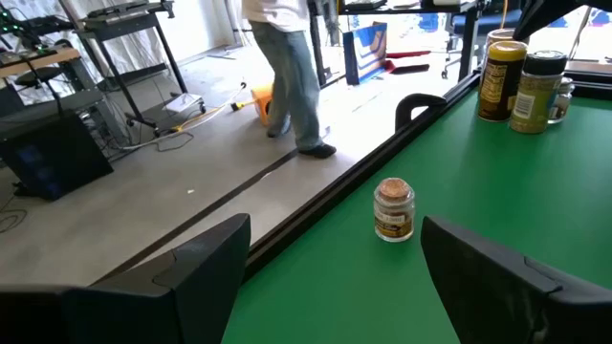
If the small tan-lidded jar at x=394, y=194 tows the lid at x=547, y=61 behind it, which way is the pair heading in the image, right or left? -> Left
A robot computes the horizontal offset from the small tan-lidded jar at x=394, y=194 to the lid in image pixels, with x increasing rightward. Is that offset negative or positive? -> Positive
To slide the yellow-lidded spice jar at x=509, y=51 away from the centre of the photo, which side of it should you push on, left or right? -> Left
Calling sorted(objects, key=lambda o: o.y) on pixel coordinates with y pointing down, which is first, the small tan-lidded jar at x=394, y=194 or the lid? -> The lid
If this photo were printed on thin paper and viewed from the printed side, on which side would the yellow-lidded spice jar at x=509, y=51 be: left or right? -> Right
